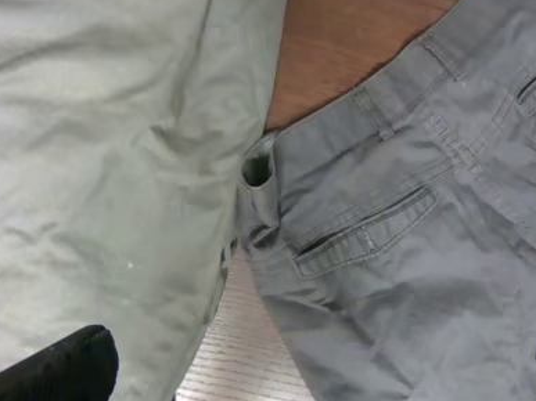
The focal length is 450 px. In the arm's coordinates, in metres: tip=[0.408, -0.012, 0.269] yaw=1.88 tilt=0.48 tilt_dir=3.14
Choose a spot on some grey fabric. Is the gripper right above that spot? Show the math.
Grey fabric: pixel (81, 50)
Going straight down, the gripper lands at: (274, 228)
Offset right in the picture ~ -0.133 m
Offset up in the picture ~ 0.125 m
Picture right, in the arm's axes = (cos(yaw), sin(yaw)) = (cos(1.88), sin(1.88)) = (-0.304, 0.953)
Picture up, in the arm's axes = (-sin(yaw), cos(yaw)) = (-0.953, -0.304)
Move = offset right * picture right + offset up * picture up = -0.133 * (-0.304, 0.953) + 0.125 * (-0.953, -0.304) = (-0.079, -0.165) m
Goal = tip + move = (0.408, -0.012) + (-0.079, -0.165) = (0.329, -0.177) m
Length of the move = sqrt((-0.079)**2 + (-0.165)**2) = 0.183 m
Lined up (within 0.02 m)? 0.183 >= 0.02, so no
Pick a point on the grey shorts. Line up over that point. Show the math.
Grey shorts: pixel (508, 194)
Going straight down, the gripper lands at: (274, 228)
Offset right in the picture ~ 0.206 m
Offset up in the picture ~ 0.031 m
Picture right, in the arm's axes = (cos(yaw), sin(yaw)) = (cos(1.88), sin(1.88)) = (-0.304, 0.953)
Picture up, in the arm's axes = (-sin(yaw), cos(yaw)) = (-0.953, -0.304)
Move = offset right * picture right + offset up * picture up = 0.206 * (-0.304, 0.953) + 0.031 * (-0.953, -0.304) = (-0.092, 0.187) m
Goal = tip + move = (0.408, -0.012) + (-0.092, 0.187) = (0.316, 0.175) m
Length of the move = sqrt((-0.092)**2 + 0.187**2) = 0.208 m
Lined up already (within 0.02 m)? 0.208 >= 0.02, so no
